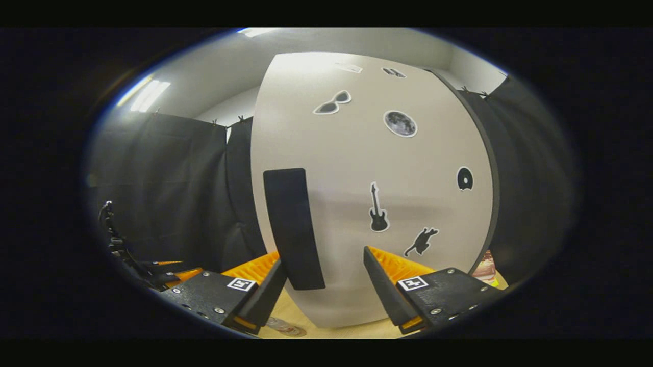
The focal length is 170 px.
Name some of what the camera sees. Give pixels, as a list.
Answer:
- open cabinet door (357, 204)

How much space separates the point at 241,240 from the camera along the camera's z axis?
109.1 cm

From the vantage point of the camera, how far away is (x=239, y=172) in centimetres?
113.7

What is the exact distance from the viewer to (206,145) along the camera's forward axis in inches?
35.64

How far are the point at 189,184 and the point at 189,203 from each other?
163mm

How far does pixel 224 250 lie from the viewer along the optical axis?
0.95 meters

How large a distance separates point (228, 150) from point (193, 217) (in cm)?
68.0

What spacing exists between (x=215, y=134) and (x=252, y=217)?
31.21 inches

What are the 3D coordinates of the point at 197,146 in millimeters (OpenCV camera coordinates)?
(-980, -350, 893)

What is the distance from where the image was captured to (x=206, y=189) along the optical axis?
918 millimetres

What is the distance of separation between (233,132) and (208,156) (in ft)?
1.24

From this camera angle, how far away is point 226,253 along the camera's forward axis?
3.158 ft

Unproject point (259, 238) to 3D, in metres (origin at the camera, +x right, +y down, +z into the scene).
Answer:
(-0.535, 0.460, 1.142)

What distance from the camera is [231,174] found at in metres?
1.12

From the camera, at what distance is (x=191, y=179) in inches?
35.21
